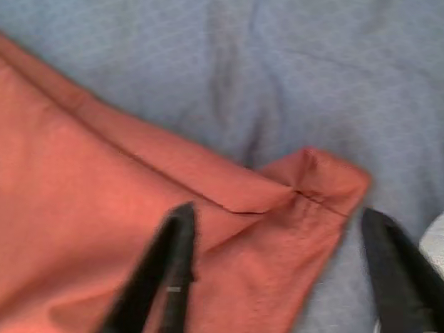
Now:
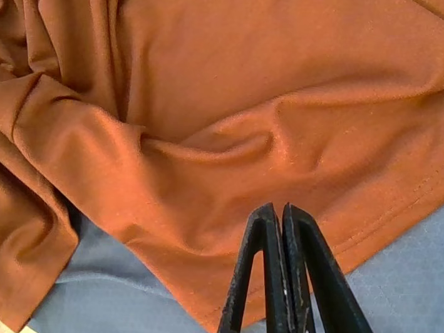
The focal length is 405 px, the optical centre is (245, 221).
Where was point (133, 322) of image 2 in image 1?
out of view
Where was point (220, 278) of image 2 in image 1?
out of view
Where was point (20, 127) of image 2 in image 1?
out of view
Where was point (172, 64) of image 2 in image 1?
out of view
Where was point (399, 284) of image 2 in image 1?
out of view
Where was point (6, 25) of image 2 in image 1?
out of view
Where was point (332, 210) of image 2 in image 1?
out of view
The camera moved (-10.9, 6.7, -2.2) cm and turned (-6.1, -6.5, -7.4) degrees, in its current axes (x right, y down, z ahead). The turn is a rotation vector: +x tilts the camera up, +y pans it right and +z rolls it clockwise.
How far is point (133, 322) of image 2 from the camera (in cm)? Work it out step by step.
Same point in image 1: out of view, so can't triangulate
Estimated depth ≈ 33.9 cm
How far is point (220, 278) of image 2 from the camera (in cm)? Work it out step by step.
Same point in image 1: out of view, so can't triangulate
Estimated depth ≈ 25.9 cm
